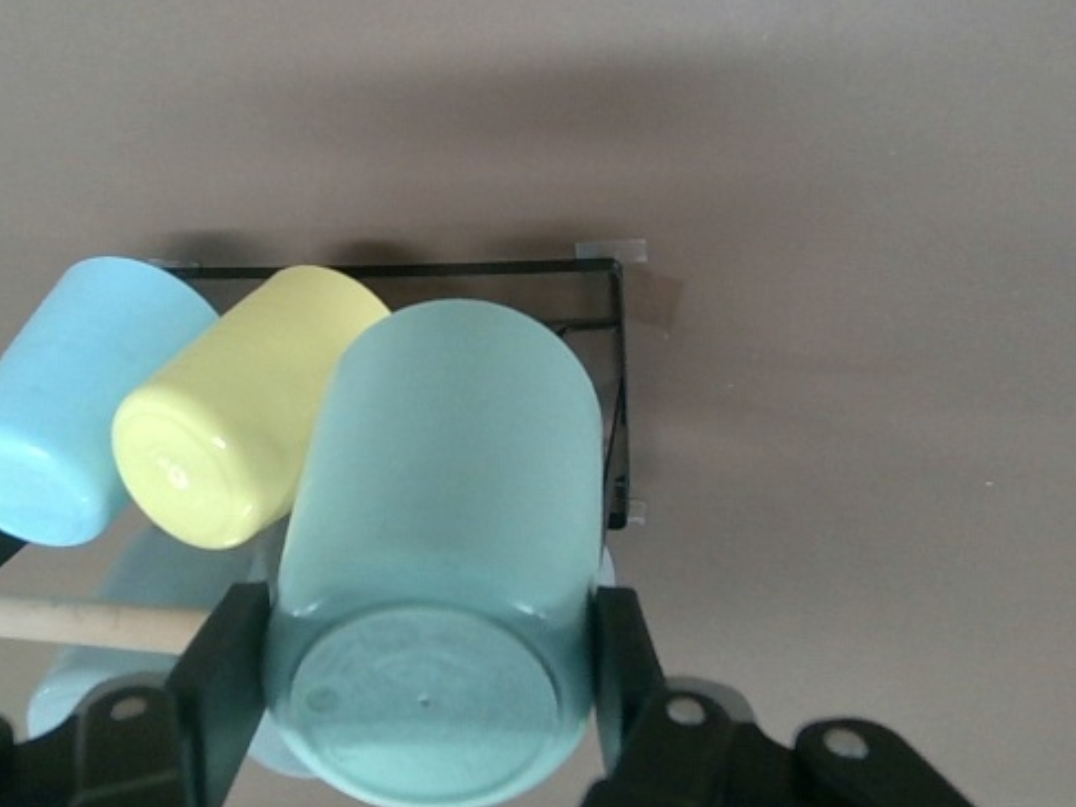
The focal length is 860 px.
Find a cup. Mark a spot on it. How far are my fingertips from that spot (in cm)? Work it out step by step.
Where the fingertips would meet: at (437, 628), depth ≈ 16.4 cm
Cup: at (436, 514), depth ≈ 13.9 cm
Forward = object depth - fingertip depth = 13.9 - 16.4 = -2.5 cm
Right of the fingertips ≈ 0.1 cm
Down from the fingertips ≈ -2.8 cm
Straight-line distance = √(forward² + right² + down²) = √((-2.5)² + 0.1² + (-2.8)²) = 3.8 cm
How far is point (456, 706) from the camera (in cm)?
13.5
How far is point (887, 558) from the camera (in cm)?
39.7
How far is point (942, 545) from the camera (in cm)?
38.9
